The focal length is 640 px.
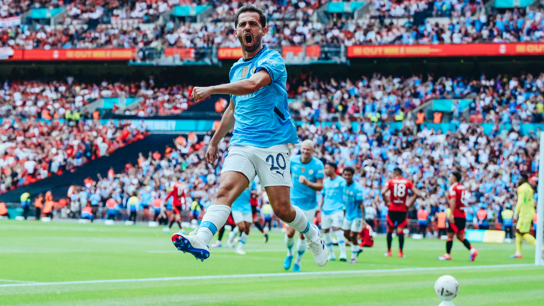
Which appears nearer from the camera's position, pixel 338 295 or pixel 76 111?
pixel 338 295

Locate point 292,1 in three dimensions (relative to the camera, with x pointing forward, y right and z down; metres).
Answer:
(42.47, 1.39, -10.10)

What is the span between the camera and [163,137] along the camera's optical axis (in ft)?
120

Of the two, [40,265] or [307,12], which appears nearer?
[40,265]

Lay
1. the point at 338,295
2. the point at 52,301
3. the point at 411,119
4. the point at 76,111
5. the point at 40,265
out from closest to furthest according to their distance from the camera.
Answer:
the point at 52,301 → the point at 338,295 → the point at 40,265 → the point at 411,119 → the point at 76,111

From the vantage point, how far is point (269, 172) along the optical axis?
20.2 ft

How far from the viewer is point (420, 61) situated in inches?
1529

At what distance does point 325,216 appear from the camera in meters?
14.2

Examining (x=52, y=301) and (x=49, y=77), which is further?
(x=49, y=77)

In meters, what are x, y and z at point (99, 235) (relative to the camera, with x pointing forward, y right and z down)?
(21.09, -5.69, 2.71)

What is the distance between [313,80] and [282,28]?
12.5 feet

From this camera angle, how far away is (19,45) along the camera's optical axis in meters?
44.1

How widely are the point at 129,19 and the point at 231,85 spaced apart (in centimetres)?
4075

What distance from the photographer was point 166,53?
1582 inches

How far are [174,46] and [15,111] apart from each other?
1083cm

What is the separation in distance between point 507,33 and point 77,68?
28882mm

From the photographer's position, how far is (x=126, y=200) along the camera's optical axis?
31719 mm

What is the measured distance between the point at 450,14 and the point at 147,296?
33.7 m

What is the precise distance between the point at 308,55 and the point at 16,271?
28.7 m

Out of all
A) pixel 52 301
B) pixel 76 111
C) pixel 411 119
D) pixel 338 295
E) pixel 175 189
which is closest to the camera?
pixel 52 301

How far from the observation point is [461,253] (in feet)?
61.2

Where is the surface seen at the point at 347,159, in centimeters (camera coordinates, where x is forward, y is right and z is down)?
(3019, 357, 32)

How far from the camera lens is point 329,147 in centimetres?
3133
